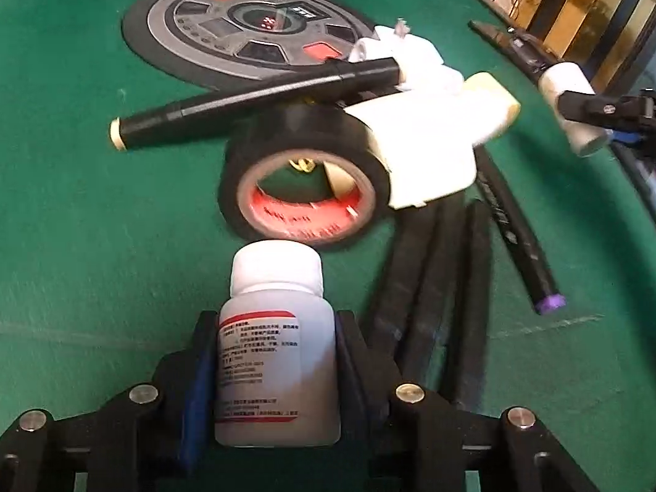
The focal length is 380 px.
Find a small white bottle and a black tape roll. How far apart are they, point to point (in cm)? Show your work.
Small white bottle: at (277, 349), depth ≈ 9.3 cm
Black tape roll: at (307, 188), depth ≈ 17.5 cm
Gap in the image plane ≈ 5.0 cm
Depth gap = 17.5 − 9.3 = 8.2 cm
Distance = √(gap in the image plane² + depth gap²) = √(5.0² + 8.2²) = 9.6 cm
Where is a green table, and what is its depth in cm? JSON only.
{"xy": [47, 200], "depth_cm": 14.4}
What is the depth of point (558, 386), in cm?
13.5
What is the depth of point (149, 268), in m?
0.137
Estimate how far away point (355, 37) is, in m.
0.289
